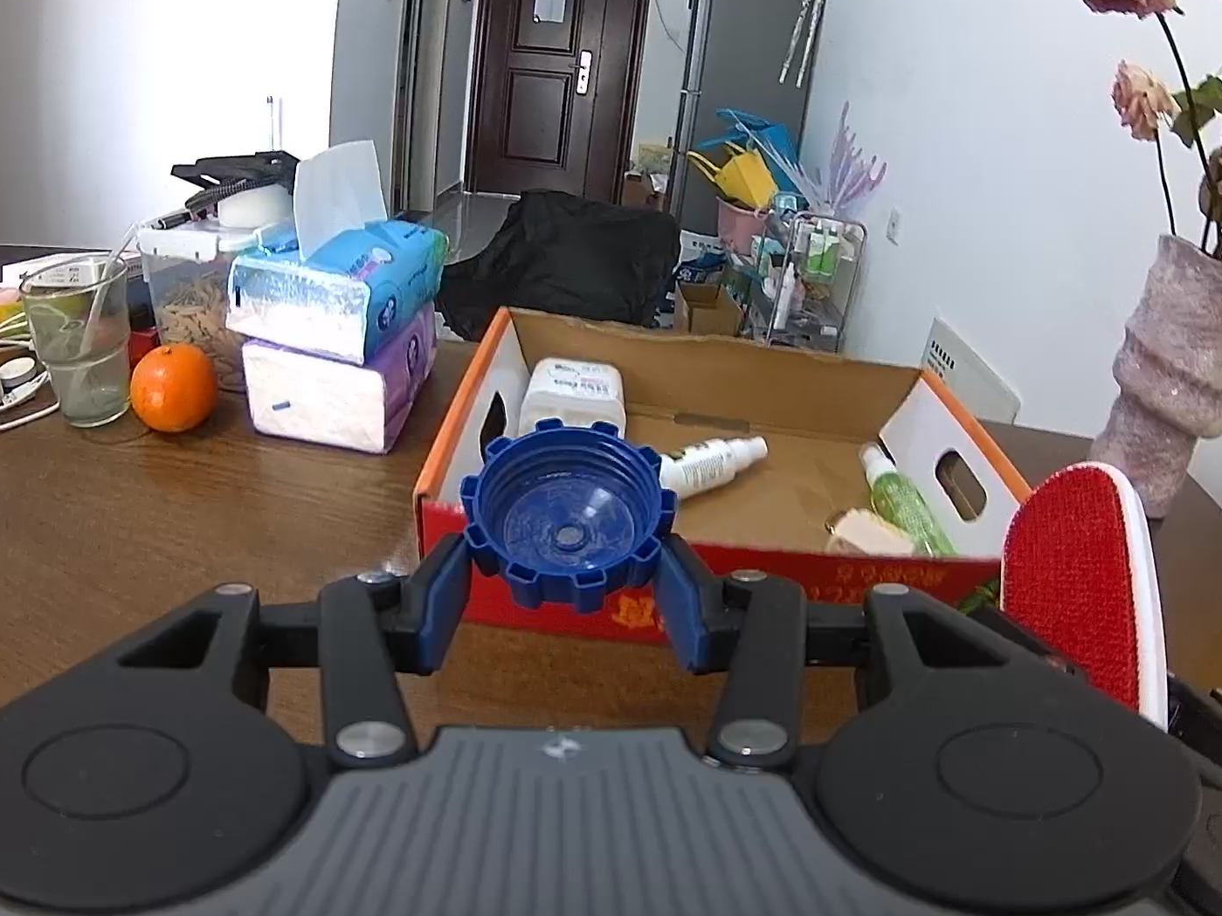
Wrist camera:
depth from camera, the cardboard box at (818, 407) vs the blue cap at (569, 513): farther
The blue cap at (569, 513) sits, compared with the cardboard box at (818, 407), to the left in the photo.
